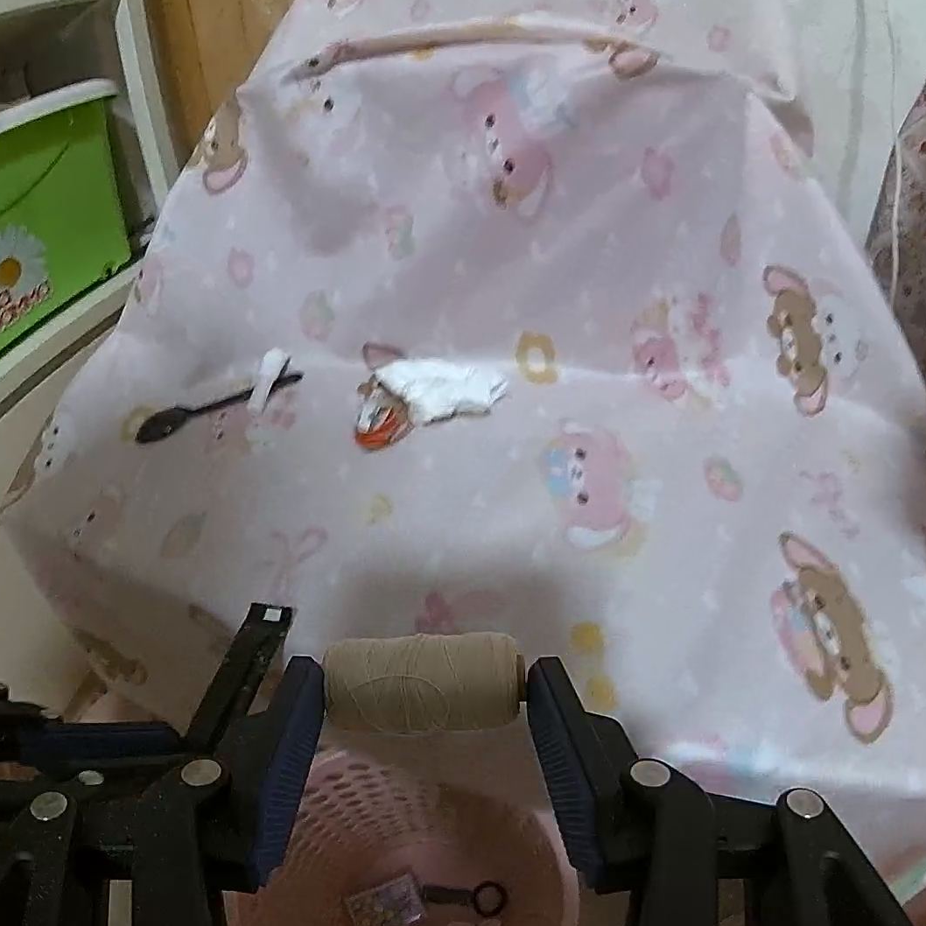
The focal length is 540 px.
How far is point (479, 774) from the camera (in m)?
0.217
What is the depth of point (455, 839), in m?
0.491
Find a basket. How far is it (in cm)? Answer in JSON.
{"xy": [370, 823], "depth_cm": 45.4}
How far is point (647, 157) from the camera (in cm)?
20.8
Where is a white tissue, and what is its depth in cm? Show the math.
Pixel: (438, 389)
Edge pixels: (391, 392), (506, 392)
Size in pixels = 506 − 391 = 115 px
Actual size ≈ 6.6 cm
Depth = focal length × actual size / size in pixels = 540 × 6.6 / 115 = 31.0 cm
